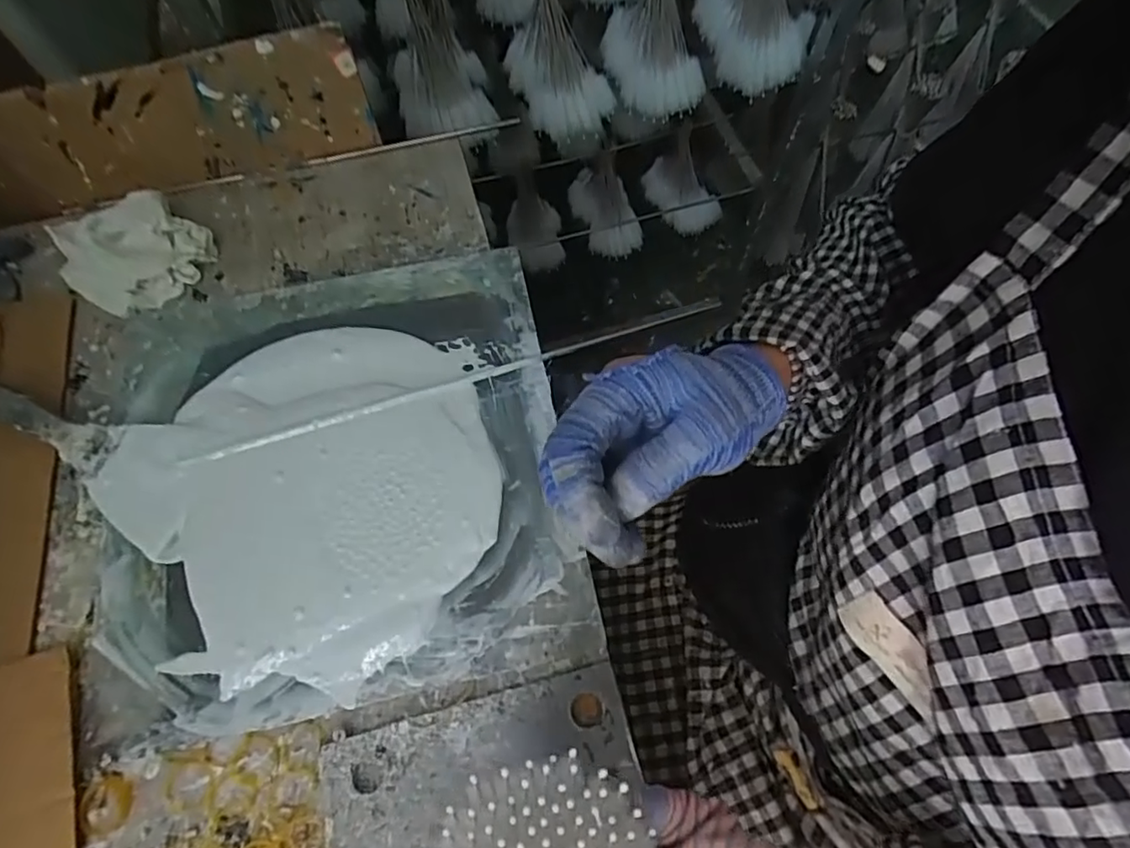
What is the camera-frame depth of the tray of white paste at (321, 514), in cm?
46.3
